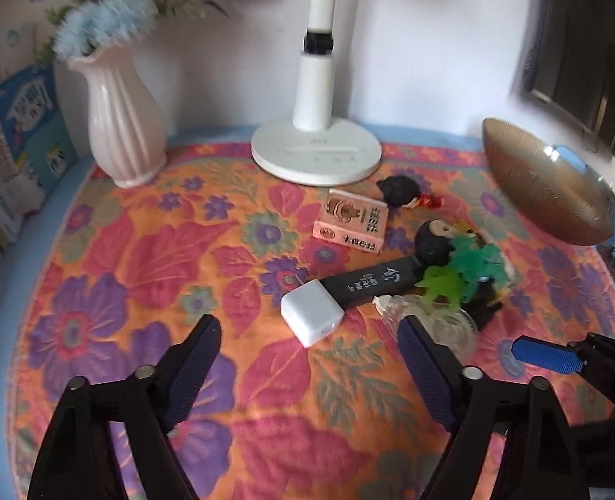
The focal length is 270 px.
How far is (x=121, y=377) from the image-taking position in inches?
4.85

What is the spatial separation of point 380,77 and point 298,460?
460 millimetres

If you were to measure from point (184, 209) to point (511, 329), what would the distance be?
1.003 feet

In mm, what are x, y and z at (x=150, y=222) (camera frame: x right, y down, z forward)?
(-142, -25, 209)

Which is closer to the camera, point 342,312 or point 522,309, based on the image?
point 342,312

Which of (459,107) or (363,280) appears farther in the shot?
(459,107)

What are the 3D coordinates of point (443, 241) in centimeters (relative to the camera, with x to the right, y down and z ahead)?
(9.8, -0.6, 17.4)

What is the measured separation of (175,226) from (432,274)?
205 mm

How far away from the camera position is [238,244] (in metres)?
0.203

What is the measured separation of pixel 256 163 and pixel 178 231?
0.395 ft

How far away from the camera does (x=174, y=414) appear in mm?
61

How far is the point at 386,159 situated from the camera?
0.304 m

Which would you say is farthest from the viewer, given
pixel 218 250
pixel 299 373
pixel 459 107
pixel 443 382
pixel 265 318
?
pixel 459 107

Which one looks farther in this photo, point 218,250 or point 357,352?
point 218,250

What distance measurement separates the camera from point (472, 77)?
332mm

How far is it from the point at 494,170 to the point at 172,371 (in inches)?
14.63

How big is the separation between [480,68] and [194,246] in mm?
531

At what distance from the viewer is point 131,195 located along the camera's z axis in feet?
0.770

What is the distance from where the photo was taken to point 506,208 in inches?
10.56

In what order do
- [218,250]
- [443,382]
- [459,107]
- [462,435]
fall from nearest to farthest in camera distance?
[462,435], [443,382], [218,250], [459,107]

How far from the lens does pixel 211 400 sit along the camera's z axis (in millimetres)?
127

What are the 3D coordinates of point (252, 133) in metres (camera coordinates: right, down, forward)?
(-0.074, -0.157, 0.328)

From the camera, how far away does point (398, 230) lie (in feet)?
0.742
